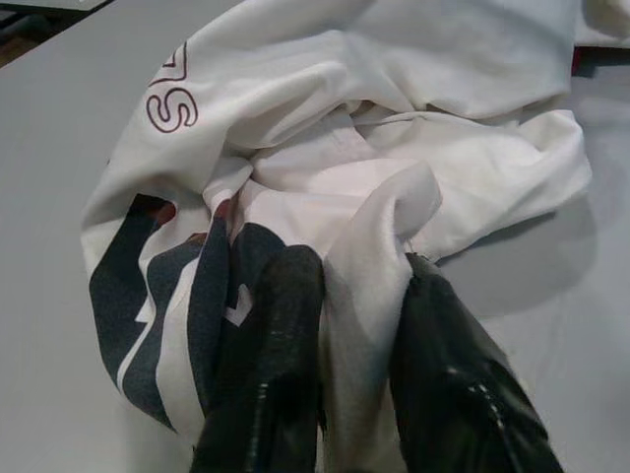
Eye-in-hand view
1. Give me the depth of pixel (550, 139). Use inches.
6.9 inches
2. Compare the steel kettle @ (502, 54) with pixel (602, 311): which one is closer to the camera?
I don't see any steel kettle in this image.
3. Where in the image do you see the white shirt, and how far from the camera (in inches)?
(393, 148), 7.2 inches
